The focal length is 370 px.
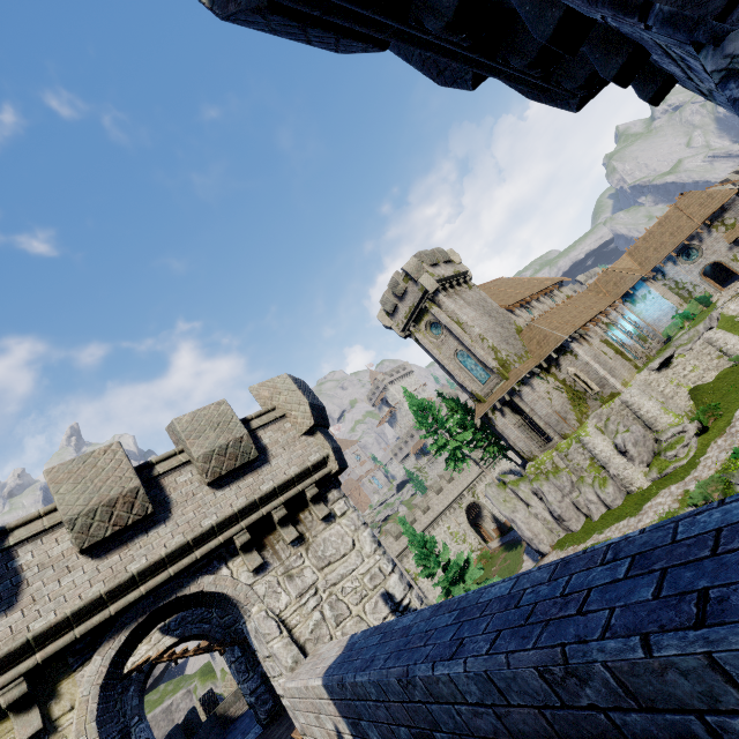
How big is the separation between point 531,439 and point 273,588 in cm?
2820

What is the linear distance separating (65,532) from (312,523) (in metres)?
5.11

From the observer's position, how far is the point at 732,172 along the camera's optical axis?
2154 inches

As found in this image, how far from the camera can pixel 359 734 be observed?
464 centimetres

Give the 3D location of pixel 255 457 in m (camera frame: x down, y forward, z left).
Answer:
(2.24, 9.39, 2.89)

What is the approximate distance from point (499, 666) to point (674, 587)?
1157mm

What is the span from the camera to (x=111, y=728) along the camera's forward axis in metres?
7.16

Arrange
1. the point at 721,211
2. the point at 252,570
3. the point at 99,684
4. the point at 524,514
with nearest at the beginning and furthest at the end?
1. the point at 99,684
2. the point at 252,570
3. the point at 524,514
4. the point at 721,211

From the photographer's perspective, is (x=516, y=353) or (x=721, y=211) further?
(x=721, y=211)

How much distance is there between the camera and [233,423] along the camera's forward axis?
9453mm

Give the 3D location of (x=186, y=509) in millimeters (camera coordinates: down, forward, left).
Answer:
(3147, 8289, 4106)

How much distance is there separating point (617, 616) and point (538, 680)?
0.61 m

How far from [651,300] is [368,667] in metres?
44.9

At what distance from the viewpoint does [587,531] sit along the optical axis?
86.1ft

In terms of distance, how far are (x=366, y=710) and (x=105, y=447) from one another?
284 inches

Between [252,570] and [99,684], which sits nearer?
[99,684]

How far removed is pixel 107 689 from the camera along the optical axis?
7098 mm

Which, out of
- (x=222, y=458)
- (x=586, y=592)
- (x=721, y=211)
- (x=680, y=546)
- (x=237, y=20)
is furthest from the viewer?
(x=721, y=211)

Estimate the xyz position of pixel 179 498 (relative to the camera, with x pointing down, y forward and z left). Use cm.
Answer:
(292, 839, 431)

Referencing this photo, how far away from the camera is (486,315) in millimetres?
33969

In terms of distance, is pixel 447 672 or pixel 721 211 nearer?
pixel 447 672

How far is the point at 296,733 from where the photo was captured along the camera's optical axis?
9125 millimetres

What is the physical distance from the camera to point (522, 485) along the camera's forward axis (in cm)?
3216
